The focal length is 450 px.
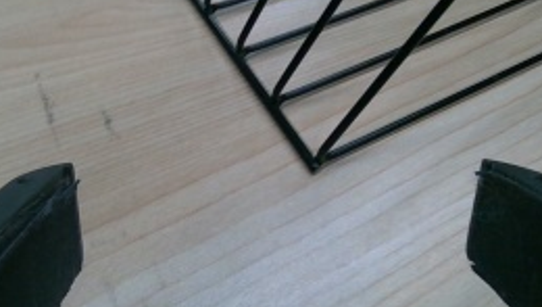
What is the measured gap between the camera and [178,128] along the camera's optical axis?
0.182 meters

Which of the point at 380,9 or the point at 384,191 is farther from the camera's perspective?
the point at 380,9

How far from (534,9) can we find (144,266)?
0.748ft

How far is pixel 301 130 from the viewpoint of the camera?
0.616 ft

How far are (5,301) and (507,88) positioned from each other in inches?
8.39

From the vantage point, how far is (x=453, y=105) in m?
0.203

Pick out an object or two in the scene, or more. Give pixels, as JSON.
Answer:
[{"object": "rack", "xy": [411, 21]}]

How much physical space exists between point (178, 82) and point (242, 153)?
0.148 ft

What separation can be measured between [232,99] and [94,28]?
77mm

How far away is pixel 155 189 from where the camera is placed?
0.167m

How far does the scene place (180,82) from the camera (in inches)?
7.65

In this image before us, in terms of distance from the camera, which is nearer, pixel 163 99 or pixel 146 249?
pixel 146 249

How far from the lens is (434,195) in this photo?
0.178 metres

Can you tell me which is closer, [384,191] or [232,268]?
[232,268]

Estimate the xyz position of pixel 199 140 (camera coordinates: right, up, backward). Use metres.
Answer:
(-0.029, 0.005, -0.180)

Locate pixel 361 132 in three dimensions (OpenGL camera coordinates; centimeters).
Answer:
(3.7, 0.9, -19.1)

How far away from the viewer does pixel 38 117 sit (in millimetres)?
177

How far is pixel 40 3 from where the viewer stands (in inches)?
8.35
